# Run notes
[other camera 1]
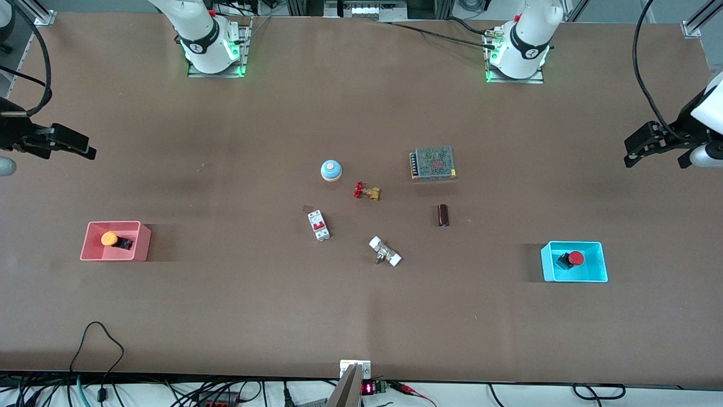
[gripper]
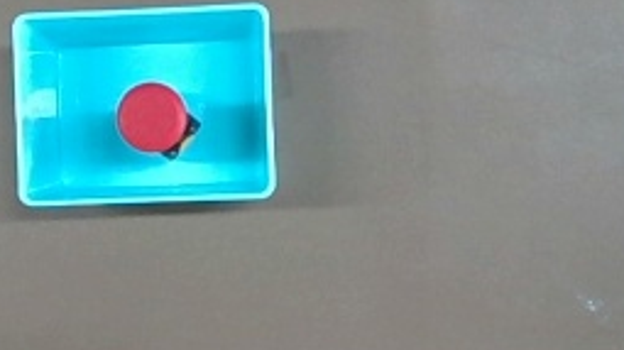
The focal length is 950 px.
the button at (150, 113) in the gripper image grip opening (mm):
42
